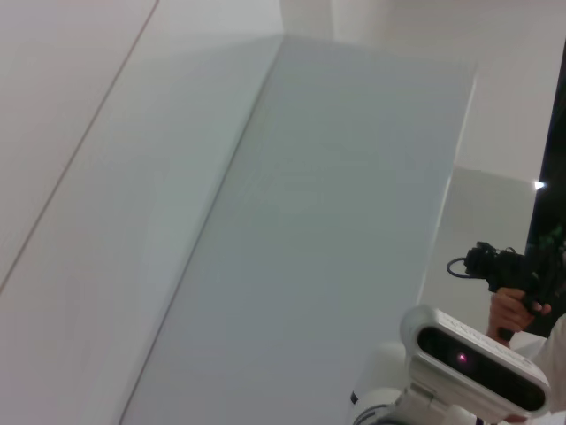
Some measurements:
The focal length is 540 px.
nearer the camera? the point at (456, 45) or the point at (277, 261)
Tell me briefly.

The point at (277, 261) is closest.

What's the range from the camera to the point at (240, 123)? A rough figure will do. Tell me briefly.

Close to 101 cm.

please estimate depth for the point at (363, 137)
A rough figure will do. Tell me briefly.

The camera is 99 cm from the point at (363, 137).

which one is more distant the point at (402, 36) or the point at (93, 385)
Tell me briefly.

The point at (402, 36) lies farther out.

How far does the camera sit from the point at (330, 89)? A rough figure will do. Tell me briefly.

Its depth is about 104 cm.

